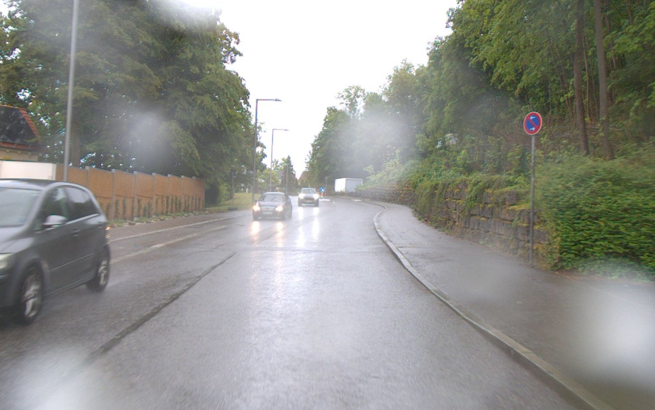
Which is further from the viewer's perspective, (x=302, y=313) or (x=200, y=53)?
(x=200, y=53)

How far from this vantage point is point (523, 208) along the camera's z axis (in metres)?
15.7

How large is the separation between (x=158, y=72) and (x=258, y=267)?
26512 mm

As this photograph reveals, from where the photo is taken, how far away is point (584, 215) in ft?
38.8

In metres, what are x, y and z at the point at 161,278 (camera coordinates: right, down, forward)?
(-2.80, 1.19, 11.64)

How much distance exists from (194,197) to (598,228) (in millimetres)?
28498

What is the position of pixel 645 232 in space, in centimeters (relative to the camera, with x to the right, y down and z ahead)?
(530, 44, 1165)

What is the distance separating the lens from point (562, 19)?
59.4ft

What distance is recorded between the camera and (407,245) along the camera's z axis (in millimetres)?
18449

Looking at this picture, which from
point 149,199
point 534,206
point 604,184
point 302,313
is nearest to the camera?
point 302,313

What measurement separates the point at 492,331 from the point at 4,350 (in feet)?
17.6

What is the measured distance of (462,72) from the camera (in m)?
54.1

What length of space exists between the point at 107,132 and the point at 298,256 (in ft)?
86.3

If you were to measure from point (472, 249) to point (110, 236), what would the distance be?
385 inches

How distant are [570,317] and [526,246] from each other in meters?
6.53

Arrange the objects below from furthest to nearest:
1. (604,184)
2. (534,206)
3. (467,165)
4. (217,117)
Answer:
(217,117), (467,165), (534,206), (604,184)

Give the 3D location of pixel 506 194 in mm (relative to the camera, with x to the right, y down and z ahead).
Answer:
(4553, -245, 17640)

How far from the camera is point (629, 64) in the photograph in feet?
73.7

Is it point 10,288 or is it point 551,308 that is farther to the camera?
point 551,308

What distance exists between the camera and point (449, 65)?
168 ft

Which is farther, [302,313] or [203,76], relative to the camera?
[203,76]

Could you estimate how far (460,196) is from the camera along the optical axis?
24190mm

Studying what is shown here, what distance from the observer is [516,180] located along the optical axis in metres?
18.6
